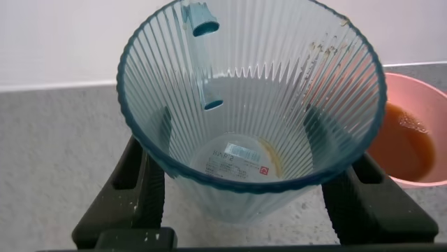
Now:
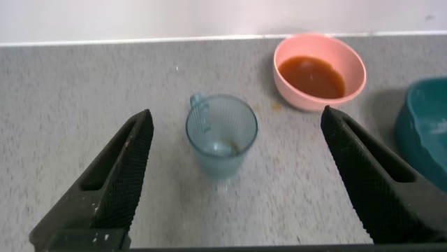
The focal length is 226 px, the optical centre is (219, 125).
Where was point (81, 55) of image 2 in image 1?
[93, 98]
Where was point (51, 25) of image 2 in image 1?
[62, 67]
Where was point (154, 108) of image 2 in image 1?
hidden
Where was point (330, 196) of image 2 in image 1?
out of view
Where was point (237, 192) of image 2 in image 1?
out of view
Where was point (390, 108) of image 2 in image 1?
out of view
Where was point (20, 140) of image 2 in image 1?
[18, 208]
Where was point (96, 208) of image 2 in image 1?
on the gripper
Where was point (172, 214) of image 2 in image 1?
out of view
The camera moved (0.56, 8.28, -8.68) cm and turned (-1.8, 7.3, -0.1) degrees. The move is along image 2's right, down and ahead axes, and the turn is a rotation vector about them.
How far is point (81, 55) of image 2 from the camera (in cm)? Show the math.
Same point in image 1: (93, 98)
Lens distortion: small
Corrected for the turn = (93, 98) rotated by (1.8, -7.3, 0.1) degrees = (51, 88)
Disparity in y = 88 - 55 = 33 px
Pixels from centre = 88 - 125 = -37 px
Depth = (focal length * move down - pixels from centre * move ahead) / disparity = (226 * 8.28 - (-37) * (-8.68)) / 33 = (1871.28 - 321.16) / 33 = 1550.12 / 33 = 47.0 cm
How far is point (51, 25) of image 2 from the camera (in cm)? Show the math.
Same point in image 1: (62, 67)
Lens distortion: small
Corrected for the turn = (62, 67) rotated by (1.8, -7.3, 0.1) degrees = (13, 52)
Disparity in x = 13 - 51 = -38 px
Pixels from centre = 13 - 219 = -206 px
Depth = (focal length * move right - pixels from centre * move ahead) / disparity = (226 * 0.56 - (-206) * (-8.68)) / (-38) = (126.56 - 1788.08) / (-38) = -1661.52 / (-38) = 43.7 cm
